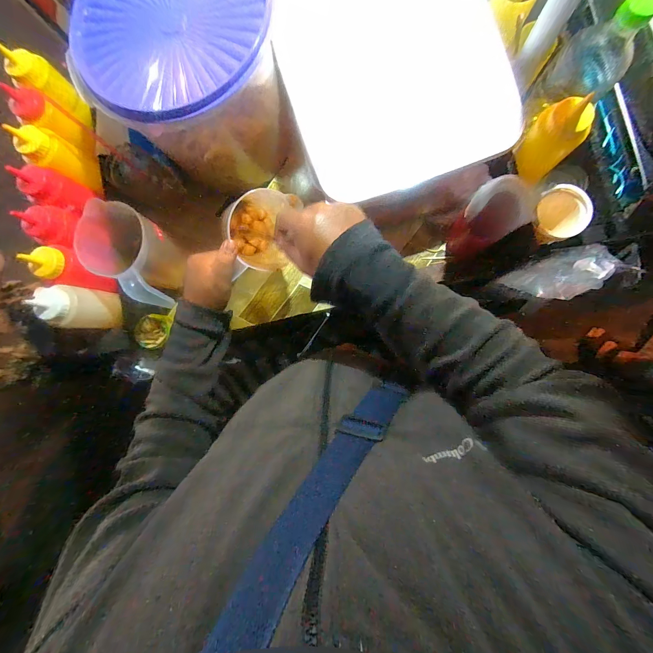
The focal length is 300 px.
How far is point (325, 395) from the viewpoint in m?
0.338

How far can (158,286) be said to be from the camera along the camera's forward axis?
519 millimetres

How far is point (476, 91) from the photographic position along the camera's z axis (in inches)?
16.06

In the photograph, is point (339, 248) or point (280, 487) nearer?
point (280, 487)

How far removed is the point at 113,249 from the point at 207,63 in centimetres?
29.5

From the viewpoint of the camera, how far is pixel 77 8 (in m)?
0.349

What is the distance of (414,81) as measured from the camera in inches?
17.06

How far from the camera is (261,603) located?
16.3cm

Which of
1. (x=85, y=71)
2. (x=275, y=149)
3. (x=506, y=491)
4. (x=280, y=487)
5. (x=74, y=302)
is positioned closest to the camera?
(x=506, y=491)

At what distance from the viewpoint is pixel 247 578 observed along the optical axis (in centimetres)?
17.5

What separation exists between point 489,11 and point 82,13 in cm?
51.7

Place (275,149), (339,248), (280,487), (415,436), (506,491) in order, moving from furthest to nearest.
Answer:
(275,149), (339,248), (415,436), (280,487), (506,491)

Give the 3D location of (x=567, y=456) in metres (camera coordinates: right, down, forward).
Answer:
(0.161, 0.086, 0.204)

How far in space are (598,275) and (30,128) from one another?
82.5cm

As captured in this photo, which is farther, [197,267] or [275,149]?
[275,149]

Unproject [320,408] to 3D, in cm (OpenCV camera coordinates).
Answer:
(-0.7, 8.7, 32.1)

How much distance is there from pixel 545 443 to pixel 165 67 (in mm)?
541

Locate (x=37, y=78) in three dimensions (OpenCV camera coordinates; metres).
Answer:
(-0.426, -0.367, 0.433)

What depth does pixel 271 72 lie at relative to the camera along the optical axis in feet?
1.393

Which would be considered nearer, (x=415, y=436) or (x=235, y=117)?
(x=415, y=436)

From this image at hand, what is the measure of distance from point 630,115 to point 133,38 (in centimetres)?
64.6

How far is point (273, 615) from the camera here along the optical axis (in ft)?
0.518

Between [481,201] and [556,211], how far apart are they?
128 mm
